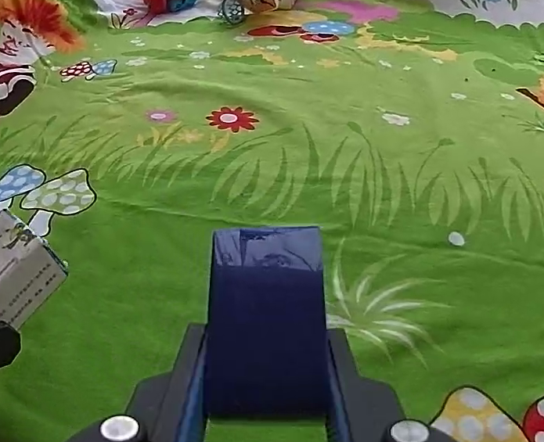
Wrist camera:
Q1. I'm trying to tell which is farther from the camera, the spot at (426, 180) or the spot at (48, 116).
A1. the spot at (48, 116)

Q2. Compare the spot at (291, 195) with the spot at (515, 41): which one is closer to the camera?
A2. the spot at (291, 195)

Q3. Please tell me the depth of the spot at (415, 92) as seen from the camera. In cm, please.
A3. 38.8 cm

Q4. Is the spot at (425, 55) at less than 90 cm from the camera? Return a boolean.
A4. true

Q5. Say the depth of the spot at (473, 184). In cm, please.
A5. 30.3 cm

